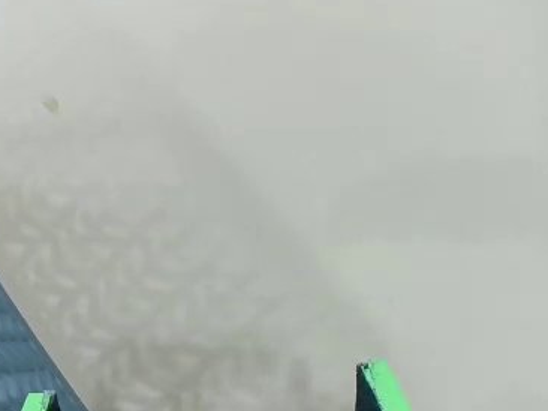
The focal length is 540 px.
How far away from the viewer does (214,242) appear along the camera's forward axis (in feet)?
0.883

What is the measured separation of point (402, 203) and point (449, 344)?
7.5cm

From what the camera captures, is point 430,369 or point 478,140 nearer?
point 430,369

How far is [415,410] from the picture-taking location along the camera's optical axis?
0.821ft

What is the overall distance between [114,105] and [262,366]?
0.522 feet

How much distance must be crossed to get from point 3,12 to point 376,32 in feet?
0.753

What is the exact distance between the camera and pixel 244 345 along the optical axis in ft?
0.849

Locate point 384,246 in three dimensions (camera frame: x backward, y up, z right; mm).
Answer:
(-266, -20, 55)

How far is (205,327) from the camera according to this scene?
261mm

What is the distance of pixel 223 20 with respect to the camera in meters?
0.293

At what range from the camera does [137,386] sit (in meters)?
0.256

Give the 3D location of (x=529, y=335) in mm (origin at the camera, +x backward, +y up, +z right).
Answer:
(-255, -65, 134)

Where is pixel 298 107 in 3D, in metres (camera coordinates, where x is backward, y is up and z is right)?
(-0.282, 0.051, 0.013)

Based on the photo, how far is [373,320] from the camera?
26.0 cm

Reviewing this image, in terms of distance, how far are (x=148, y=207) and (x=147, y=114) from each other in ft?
0.168

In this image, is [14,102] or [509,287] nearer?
[509,287]

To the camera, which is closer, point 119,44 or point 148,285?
point 148,285

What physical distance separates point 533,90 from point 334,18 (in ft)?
0.395

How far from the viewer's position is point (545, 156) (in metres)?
0.273

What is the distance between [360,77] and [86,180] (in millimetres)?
157

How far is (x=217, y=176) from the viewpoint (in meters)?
0.275
